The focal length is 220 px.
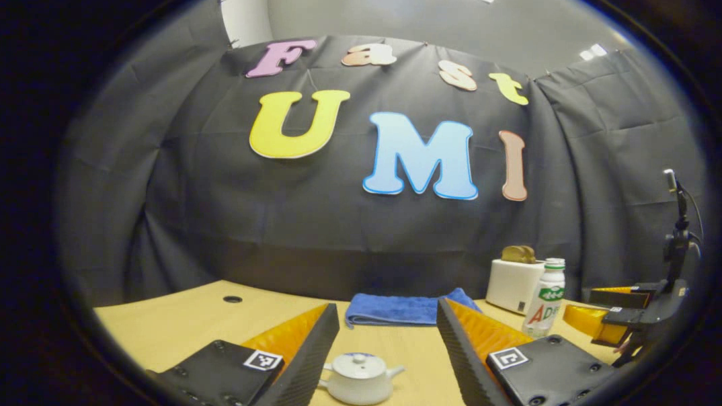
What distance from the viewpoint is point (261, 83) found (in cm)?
73.6

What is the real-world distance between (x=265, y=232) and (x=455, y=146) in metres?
0.708

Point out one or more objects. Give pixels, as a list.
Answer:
- pale wooden bench (174, 321)
- small white ceramic teapot (359, 380)

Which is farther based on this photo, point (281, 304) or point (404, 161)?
point (404, 161)

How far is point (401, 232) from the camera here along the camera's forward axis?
0.619 m

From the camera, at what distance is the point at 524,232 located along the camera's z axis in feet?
2.045

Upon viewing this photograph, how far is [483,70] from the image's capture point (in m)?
0.793

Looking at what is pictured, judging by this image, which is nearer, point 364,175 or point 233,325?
point 233,325

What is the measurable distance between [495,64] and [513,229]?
1.090m

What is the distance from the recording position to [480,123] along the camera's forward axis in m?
0.707

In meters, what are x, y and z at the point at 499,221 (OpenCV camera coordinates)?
(0.478, 0.068, 0.627)

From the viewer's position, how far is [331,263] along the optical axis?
60.8 centimetres

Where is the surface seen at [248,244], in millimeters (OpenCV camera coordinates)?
(-363, 143, 606)

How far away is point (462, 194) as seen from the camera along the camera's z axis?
64.0 cm

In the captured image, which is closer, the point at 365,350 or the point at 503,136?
the point at 365,350

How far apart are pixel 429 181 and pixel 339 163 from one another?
0.291 m

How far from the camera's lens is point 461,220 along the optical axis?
24.60 inches

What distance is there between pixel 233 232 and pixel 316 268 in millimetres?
308
